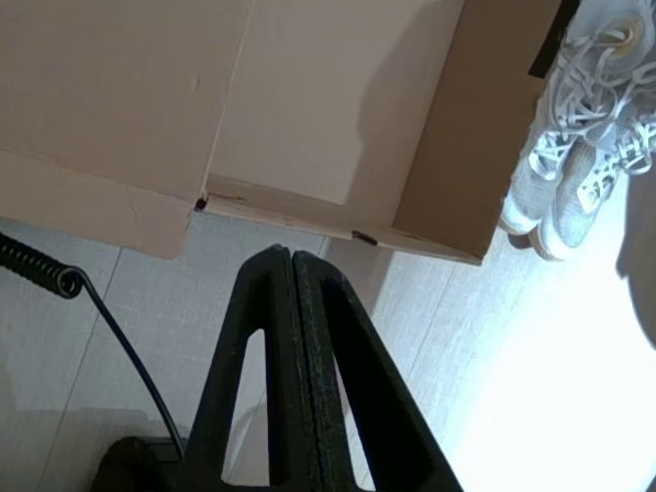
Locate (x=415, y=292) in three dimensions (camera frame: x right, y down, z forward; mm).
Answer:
(96, 54, 832)

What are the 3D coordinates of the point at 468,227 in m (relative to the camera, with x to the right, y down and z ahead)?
(0.127, -0.015, 0.694)

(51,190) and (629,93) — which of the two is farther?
(629,93)

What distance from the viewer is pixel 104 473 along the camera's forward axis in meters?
0.612

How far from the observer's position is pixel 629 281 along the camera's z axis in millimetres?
1122

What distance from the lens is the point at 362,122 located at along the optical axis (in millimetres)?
716

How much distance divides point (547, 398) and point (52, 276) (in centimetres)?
82.1

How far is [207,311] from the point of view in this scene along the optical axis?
0.662 meters

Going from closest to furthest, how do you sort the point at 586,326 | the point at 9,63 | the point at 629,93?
the point at 9,63
the point at 629,93
the point at 586,326

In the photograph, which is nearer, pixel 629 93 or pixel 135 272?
pixel 135 272

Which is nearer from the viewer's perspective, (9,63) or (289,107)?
(9,63)

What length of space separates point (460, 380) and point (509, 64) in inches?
16.31

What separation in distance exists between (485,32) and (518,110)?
0.309 feet

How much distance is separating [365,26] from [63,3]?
12.70 inches

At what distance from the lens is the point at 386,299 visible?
31.75 inches

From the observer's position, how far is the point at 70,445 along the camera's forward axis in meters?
0.612

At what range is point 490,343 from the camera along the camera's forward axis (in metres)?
0.949

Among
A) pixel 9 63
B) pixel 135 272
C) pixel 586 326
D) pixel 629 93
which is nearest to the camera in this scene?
pixel 9 63

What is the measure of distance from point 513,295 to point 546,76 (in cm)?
36.0

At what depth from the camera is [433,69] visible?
2.454 feet

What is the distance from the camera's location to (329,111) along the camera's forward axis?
0.690 meters

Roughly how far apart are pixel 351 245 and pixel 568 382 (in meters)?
0.523

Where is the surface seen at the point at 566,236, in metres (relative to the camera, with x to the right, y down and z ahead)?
(0.272, -0.009, 0.879)
